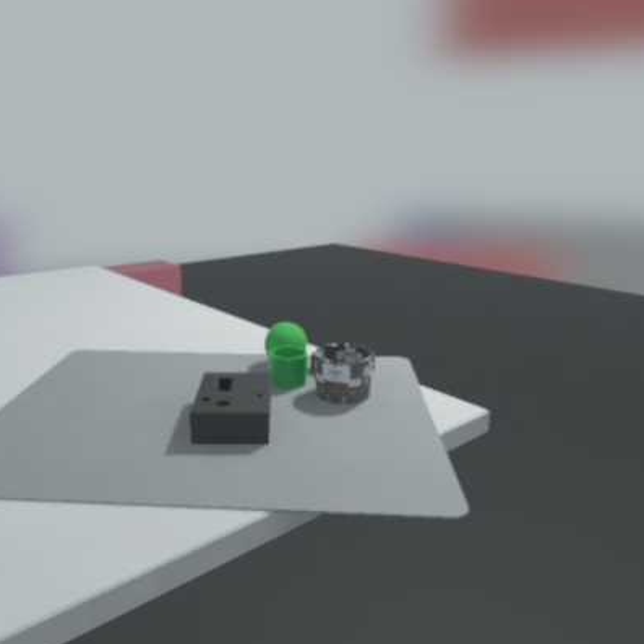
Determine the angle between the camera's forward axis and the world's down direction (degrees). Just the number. 74
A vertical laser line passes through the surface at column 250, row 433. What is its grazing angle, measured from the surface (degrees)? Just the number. 0
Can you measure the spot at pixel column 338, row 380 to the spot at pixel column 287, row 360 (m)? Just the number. 0.076
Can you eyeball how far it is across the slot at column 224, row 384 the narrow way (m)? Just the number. 0.017
